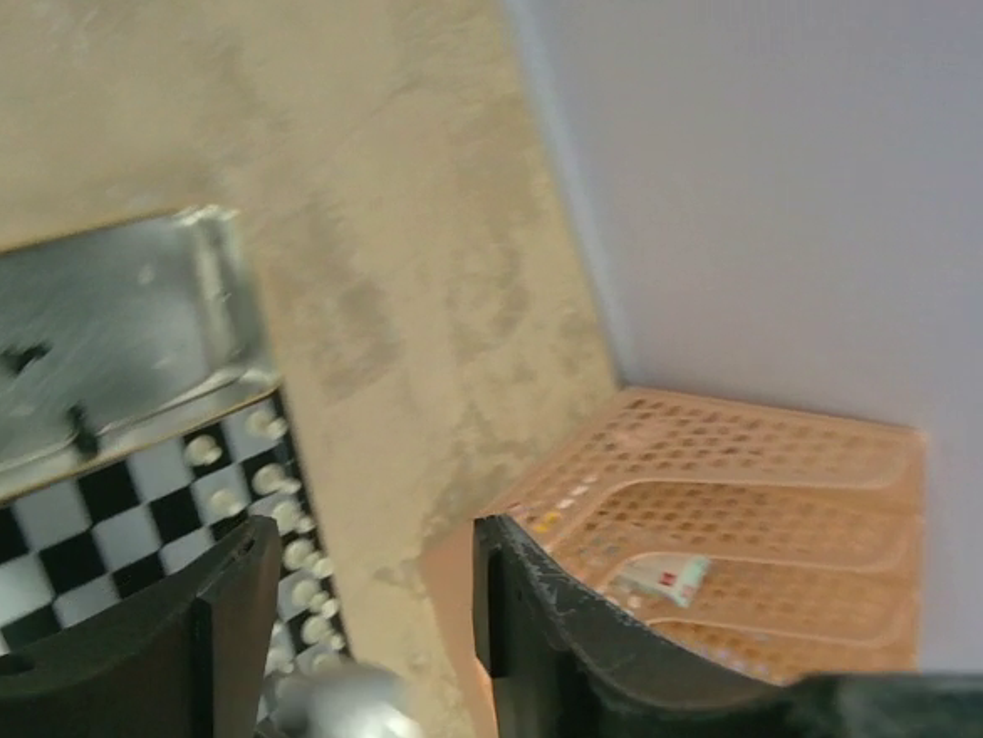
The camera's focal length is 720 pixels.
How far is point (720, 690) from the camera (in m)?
0.062
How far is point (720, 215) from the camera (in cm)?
58.5
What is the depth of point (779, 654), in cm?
65.6
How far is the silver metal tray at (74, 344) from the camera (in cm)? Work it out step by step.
Physical span ≈ 12.5 cm
Edge pixels: (39, 244), (105, 460)
Apparent span = sqrt((105 - 39)^2 + (460 - 244)^2) = 226 px
Depth = focal length * physical span / apparent span = 720 * 12.5 / 226 = 39.8 cm
